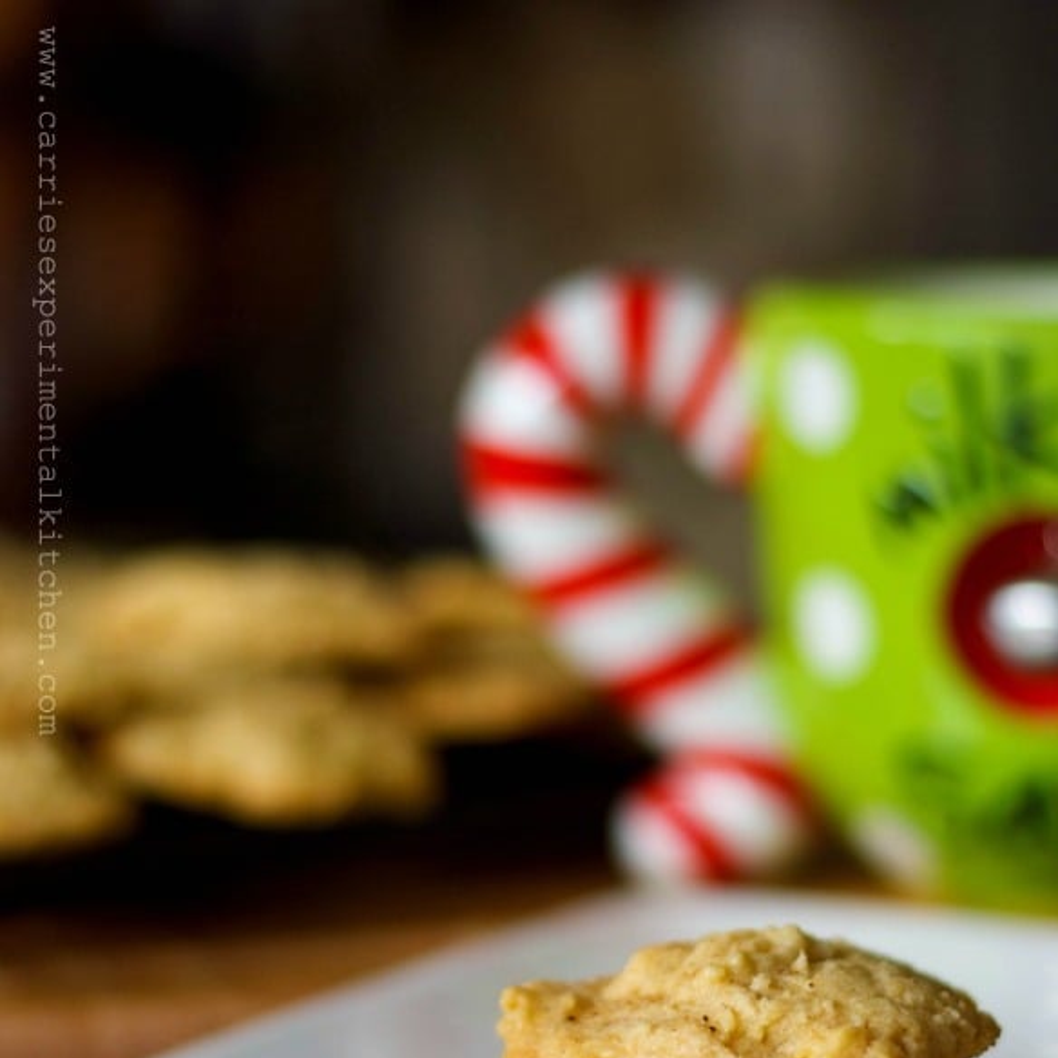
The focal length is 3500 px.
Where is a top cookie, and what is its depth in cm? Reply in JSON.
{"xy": [745, 1028], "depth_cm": 37.6}
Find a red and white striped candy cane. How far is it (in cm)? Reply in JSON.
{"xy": [633, 567], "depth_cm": 58.4}
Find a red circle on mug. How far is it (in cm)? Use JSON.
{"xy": [1053, 613], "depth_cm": 52.7}
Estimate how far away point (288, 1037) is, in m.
0.453
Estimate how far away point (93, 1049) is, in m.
0.501
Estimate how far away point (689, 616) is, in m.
0.586
